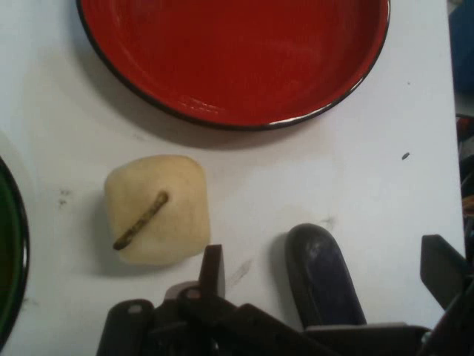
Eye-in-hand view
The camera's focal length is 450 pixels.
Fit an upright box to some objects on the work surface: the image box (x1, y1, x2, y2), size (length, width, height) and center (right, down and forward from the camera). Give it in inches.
1. pale yellow toy fruit: [104, 155, 210, 265], [2.3, 2.3, 3.5], [-1.9, 1.0, 11.1] in
2. dark purple eggplant: [285, 224, 366, 328], [2.7, 1.4, 1.5], [2.1, 2.7, 12.2] in

